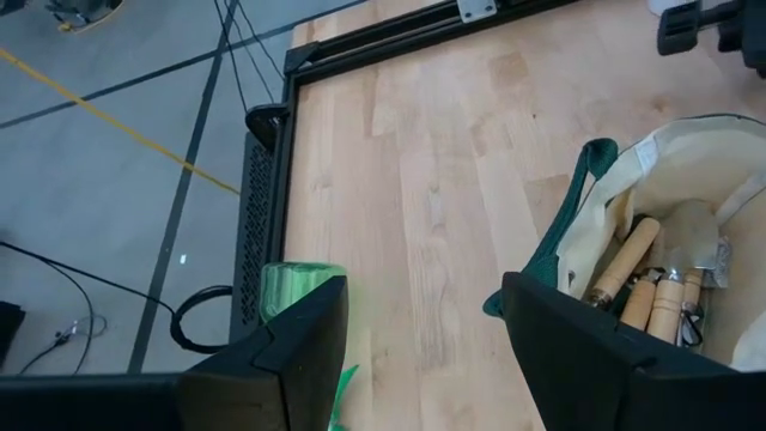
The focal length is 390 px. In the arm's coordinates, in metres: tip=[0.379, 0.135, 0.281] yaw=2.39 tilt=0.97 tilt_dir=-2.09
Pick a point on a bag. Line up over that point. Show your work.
Bag: pixel (698, 161)
Spot straight below the gripper: (504, 413)
Error right in the picture ~ 0.172 m
Error up in the picture ~ 0.146 m
Picture right, in the arm's axes = (cos(yaw), sin(yaw)) = (cos(2.39), sin(2.39)) = (-0.731, 0.683)
Picture up, in the arm's axes = (-sin(yaw), cos(yaw)) = (-0.683, -0.731)
Move = error right * picture right + error up * picture up = 0.172 * (-0.731, 0.683) + 0.146 * (-0.683, -0.731) = (-0.225, 0.011) m
New position = tip + move = (0.379, 0.135) + (-0.225, 0.011) = (0.154, 0.146) m
Length of the move = sqrt((-0.225)**2 + 0.011**2) = 0.225 m
Lined up before the move (within 0.02 m)? 0.225 >= 0.02, so no
